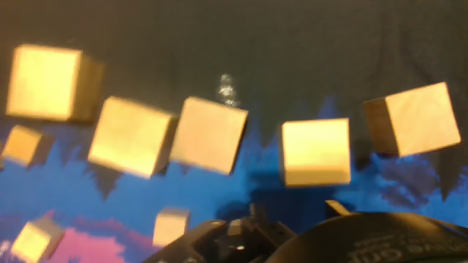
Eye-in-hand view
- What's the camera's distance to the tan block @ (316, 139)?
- approximately 31.0 centimeters
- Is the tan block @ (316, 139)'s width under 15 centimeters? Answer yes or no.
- yes
